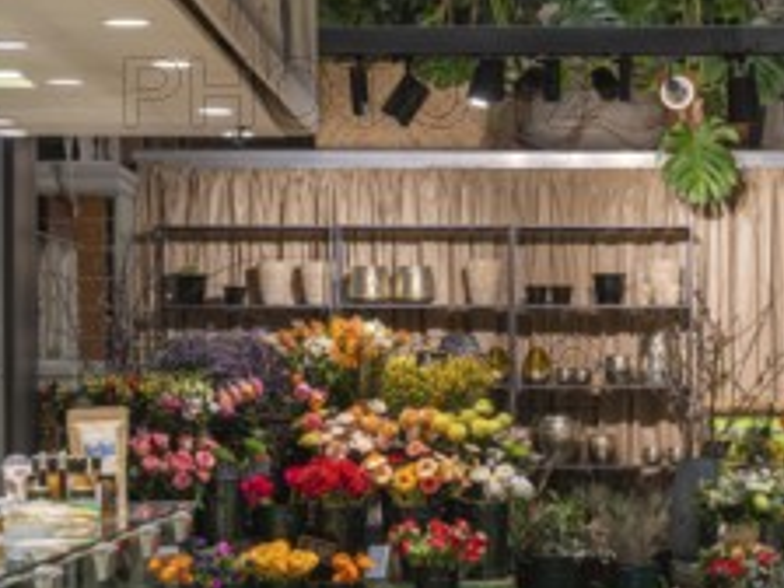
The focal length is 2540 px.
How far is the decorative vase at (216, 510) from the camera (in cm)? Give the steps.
Edges: (221, 469), (217, 543)
True size ≈ 28.6 cm
Apparent size = √((221 - 217)² + (543 - 469)²) = 74 px
Depth = focal length × true size / apparent size = 2540 × 28.6 / 74 = 981.7 cm
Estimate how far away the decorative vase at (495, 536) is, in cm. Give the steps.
Edges: (490, 500), (490, 577)
True size ≈ 30.5 cm
Apparent size = 577 - 500 = 77 px
Depth = focal length × true size / apparent size = 2540 × 30.5 / 77 = 1006.1 cm
